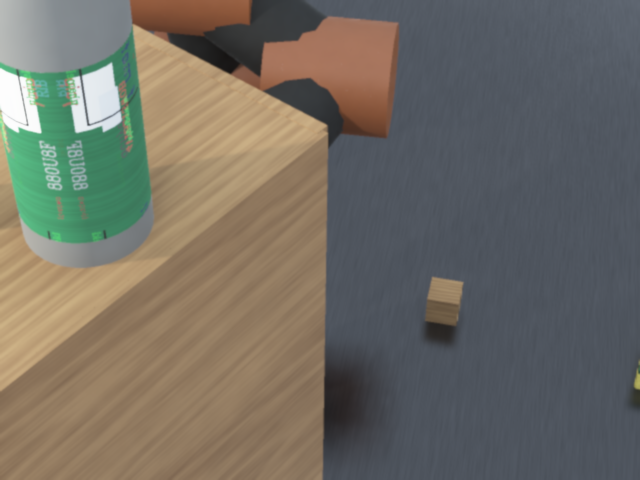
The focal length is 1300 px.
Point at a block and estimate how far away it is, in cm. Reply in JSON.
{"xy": [444, 301], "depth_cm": 121.9}
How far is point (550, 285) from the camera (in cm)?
127.6
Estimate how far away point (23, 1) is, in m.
0.47
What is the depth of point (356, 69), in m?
1.09
